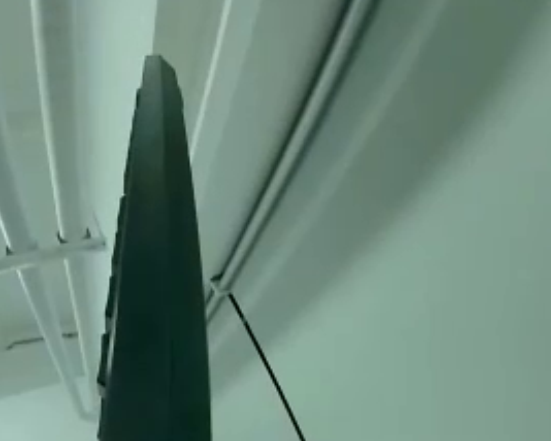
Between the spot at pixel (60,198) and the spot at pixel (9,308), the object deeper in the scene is the spot at pixel (9,308).
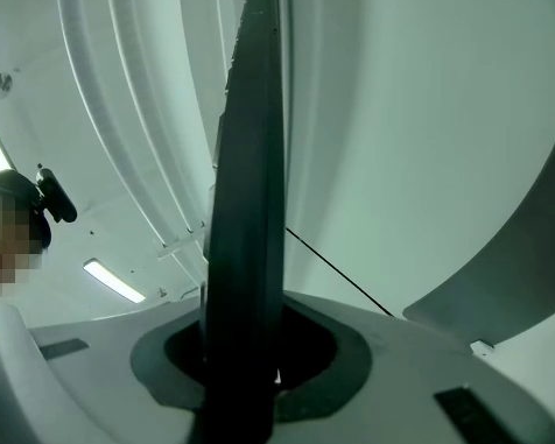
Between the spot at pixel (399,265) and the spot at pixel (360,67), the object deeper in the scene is the spot at pixel (399,265).
